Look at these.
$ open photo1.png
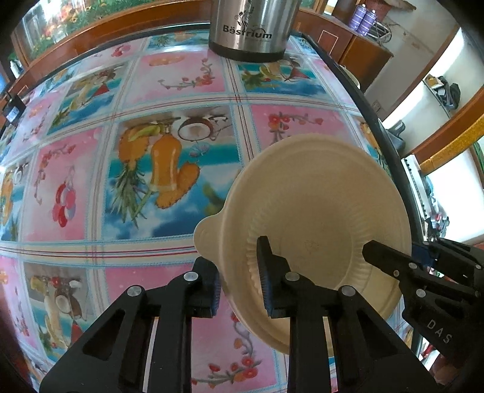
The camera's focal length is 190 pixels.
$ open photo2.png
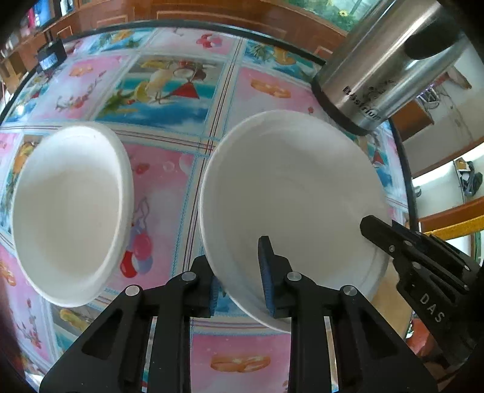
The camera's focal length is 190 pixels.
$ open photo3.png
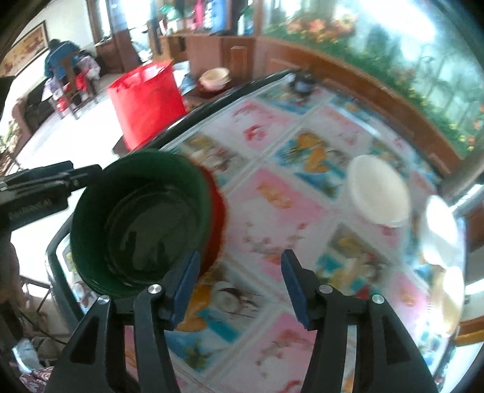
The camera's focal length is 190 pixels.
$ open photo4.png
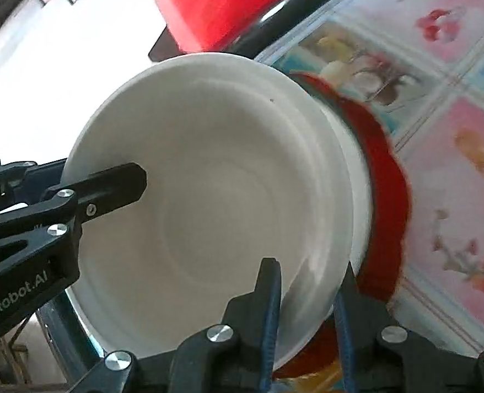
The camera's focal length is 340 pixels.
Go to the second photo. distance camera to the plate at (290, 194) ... 0.145m
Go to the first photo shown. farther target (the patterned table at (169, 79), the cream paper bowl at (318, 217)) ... The patterned table
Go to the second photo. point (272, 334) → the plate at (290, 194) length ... 0.124m
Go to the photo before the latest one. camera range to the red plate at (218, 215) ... 0.190m
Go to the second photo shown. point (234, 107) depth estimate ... 0.182m
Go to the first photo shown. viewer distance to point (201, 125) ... 0.167m
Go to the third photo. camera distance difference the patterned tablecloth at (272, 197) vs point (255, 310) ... 0.071m
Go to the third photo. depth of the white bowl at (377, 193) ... 0.267m
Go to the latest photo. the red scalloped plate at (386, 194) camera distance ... 0.165m
